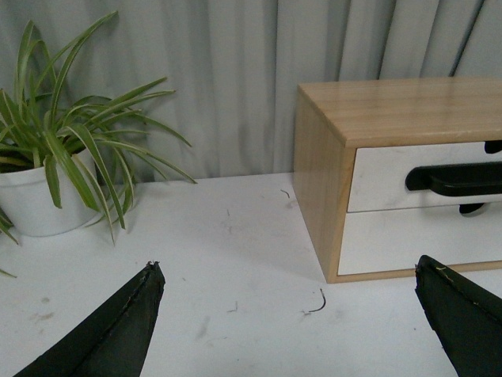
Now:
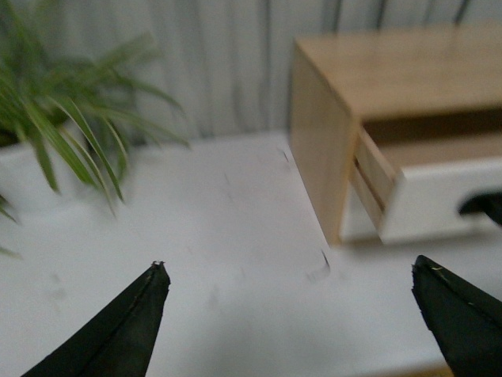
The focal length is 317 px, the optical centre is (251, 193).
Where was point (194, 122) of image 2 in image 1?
[201, 160]
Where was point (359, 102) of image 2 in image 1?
[354, 134]
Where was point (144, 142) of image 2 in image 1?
[152, 178]
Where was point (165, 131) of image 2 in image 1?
[173, 167]
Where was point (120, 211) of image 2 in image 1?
[120, 239]
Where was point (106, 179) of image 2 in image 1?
[111, 208]
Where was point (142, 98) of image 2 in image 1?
[154, 135]
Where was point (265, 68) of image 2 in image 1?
[271, 112]
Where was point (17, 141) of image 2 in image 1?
[33, 167]
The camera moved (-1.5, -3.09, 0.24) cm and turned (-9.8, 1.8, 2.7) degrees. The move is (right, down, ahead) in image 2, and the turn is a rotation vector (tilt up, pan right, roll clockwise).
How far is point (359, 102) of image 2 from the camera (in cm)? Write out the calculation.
Same point in image 1: (354, 134)
Lens distortion: small
Corrected for the turn = (354, 134) rotated by (9.8, -1.8, -2.7) degrees = (344, 72)
Shift in y = 72 - 102 = -30 px
Pixels from centre = 72 - 193 = -121 px
Depth = (focal length * move down - pixels from centre * move ahead) / shift = (317 * (-3.09) - (-121) * 0.24) / (-30) = (-979.53 - (-29.04)) / (-30) = -950.49 / (-30) = 31.7 cm
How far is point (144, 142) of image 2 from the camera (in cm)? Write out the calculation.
Same point in image 1: (152, 178)
Lens distortion: small
Corrected for the turn = (152, 178) rotated by (9.8, -1.8, -2.7) degrees = (137, 127)
Shift in y = 127 - 142 = -15 px
Pixels from centre = 127 - 193 = -66 px
Depth = (focal length * move down - pixels from centre * move ahead) / shift = (317 * (-3.09) - (-66) * 0.24) / (-15) = (-979.53 - (-15.84)) / (-15) = -963.69 / (-15) = 64.2 cm
